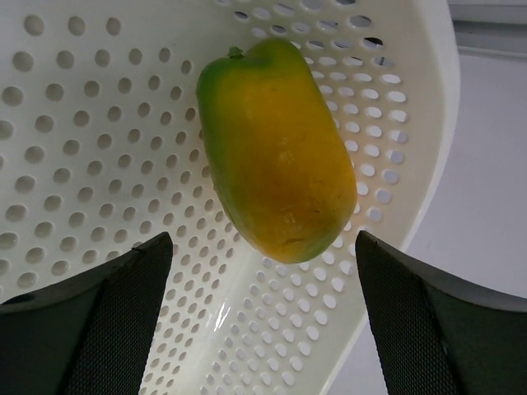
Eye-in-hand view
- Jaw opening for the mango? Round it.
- I'd put it at 6 cm.
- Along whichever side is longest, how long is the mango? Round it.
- I'd put the mango at 10 cm.
